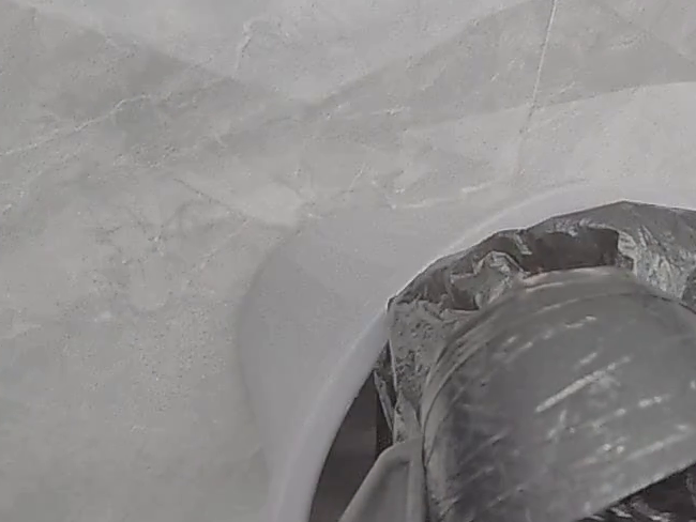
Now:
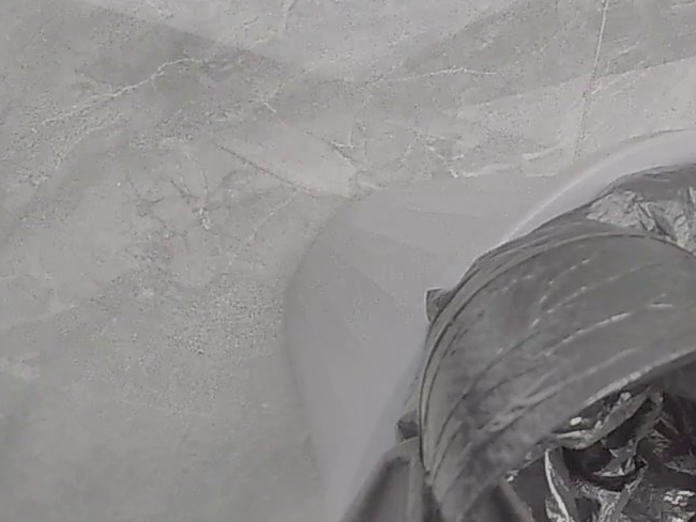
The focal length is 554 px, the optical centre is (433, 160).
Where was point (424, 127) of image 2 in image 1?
[368, 163]
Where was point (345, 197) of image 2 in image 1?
[292, 227]
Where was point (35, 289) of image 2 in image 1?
[0, 310]
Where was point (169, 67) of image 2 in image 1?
[129, 103]
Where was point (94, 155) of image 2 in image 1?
[57, 185]
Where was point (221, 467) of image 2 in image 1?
[173, 480]
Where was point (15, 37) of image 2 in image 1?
out of view
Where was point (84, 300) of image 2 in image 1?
[45, 321]
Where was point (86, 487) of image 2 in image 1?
[45, 498]
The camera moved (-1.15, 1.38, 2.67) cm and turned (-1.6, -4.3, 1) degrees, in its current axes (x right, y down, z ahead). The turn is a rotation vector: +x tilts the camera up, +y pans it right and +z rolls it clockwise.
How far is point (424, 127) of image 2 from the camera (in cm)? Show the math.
In image 1: (368, 163)
Lens distortion: small
Corrected for the turn = (368, 163) rotated by (1.6, 4.3, -1) degrees = (410, 148)
Shift in y = 148 - 127 = 21 px
Pixels from centre = 148 - 160 = -12 px
Depth = (focal length · move down - pixels from centre · move ahead) / shift = (554 · 1.38 - (-12) · 2.67) / 21 = (764.52 - (-32.04)) / 21 = 796.56 / 21 = 37.9 cm
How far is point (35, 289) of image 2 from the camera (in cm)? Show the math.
In image 1: (0, 310)
Lens distortion: too large to triangulate
Estimated depth ≈ 28.5 cm
